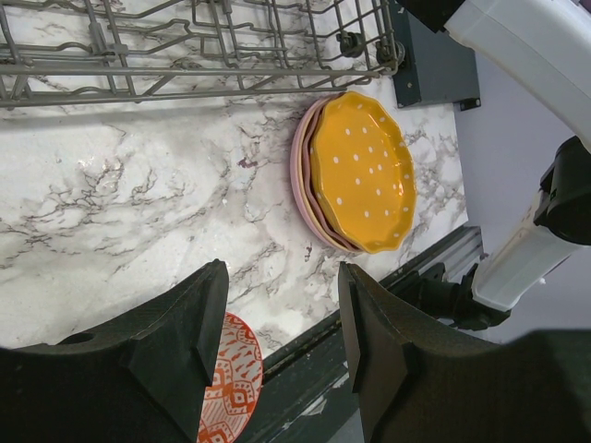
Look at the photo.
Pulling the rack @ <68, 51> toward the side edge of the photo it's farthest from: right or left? Right
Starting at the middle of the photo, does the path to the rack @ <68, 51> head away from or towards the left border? Towards
